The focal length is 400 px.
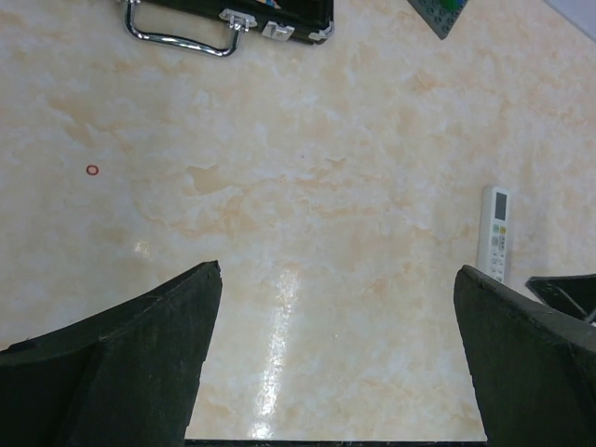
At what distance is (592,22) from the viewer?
0.673 metres

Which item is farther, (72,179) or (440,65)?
(440,65)

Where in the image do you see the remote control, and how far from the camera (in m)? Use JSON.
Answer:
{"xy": [495, 233], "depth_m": 0.537}

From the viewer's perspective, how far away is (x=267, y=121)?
0.432 m

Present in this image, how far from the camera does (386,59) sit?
1.638ft

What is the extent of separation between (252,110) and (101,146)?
0.485 feet

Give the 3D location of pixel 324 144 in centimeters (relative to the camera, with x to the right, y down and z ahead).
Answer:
(3.1, -8.9, 45.7)

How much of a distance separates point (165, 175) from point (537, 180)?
21.58 inches

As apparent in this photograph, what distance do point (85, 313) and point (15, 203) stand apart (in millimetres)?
105

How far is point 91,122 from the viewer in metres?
0.368

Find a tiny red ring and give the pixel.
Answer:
(92, 169)

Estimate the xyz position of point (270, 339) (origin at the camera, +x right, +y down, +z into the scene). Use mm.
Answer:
(-27, 120, 420)

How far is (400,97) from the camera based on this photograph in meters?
0.505

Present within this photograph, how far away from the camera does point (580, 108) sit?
2.175ft

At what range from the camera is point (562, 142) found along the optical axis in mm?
636

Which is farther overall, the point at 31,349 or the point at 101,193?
the point at 101,193

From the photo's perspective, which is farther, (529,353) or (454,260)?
(454,260)

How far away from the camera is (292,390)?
42.6 cm

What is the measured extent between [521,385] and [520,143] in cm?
60.3
